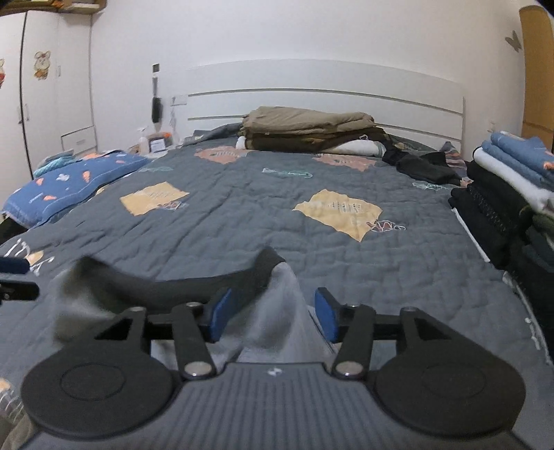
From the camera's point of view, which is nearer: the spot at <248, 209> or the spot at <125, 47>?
the spot at <248, 209>
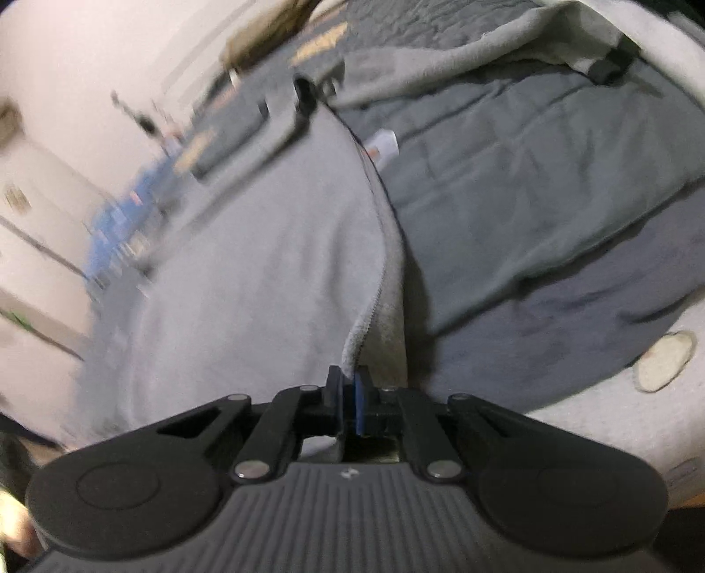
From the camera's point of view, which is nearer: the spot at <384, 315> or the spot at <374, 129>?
the spot at <384, 315>
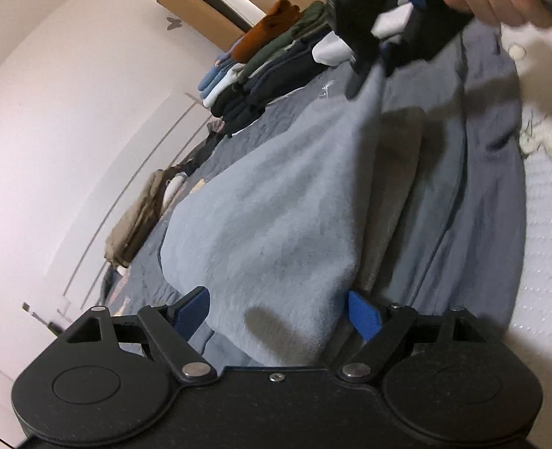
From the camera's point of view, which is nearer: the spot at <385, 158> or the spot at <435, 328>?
the spot at <435, 328>
